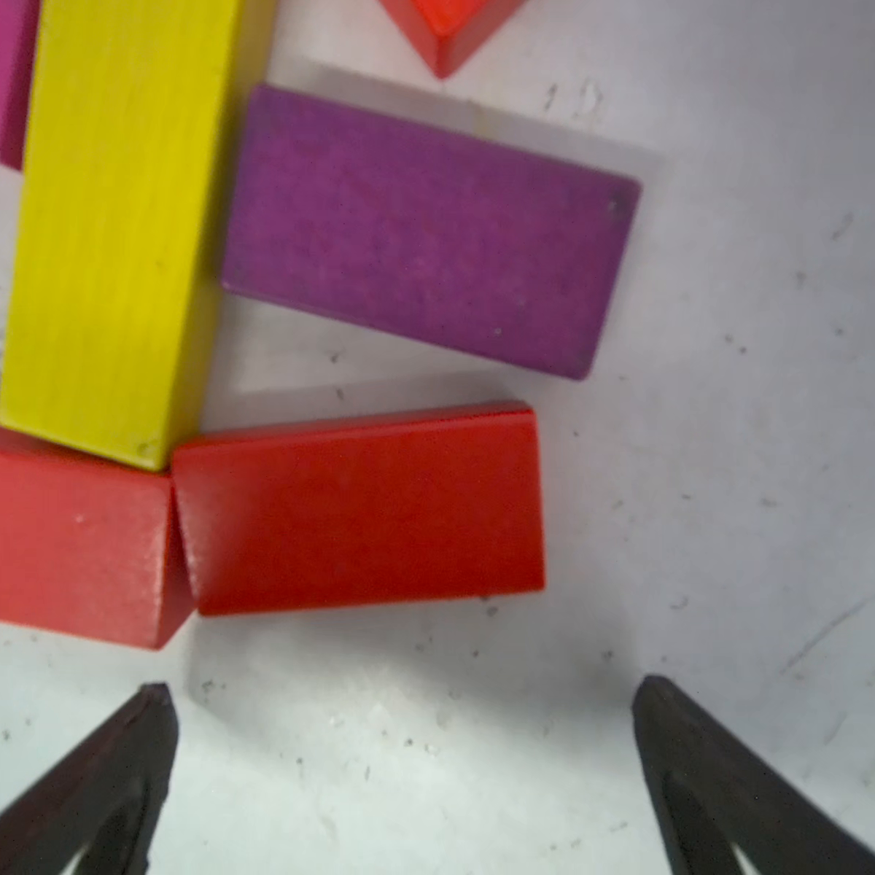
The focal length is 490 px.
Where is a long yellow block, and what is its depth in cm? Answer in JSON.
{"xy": [149, 71], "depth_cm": 7.4}
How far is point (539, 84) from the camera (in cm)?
8.4
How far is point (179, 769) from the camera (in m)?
0.108
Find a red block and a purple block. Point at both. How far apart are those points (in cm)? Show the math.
Red block: pixel (383, 508), depth ≈ 8.5 cm
Purple block: pixel (432, 235), depth ≈ 7.6 cm
Offset in the image plane ≈ 4.1 cm
Depth offset = 8.5 - 7.6 = 0.9 cm
Total distance = √(offset in the image plane² + depth offset²) = √(4.1² + 0.9²) = 4.2 cm
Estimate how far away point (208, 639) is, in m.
0.103
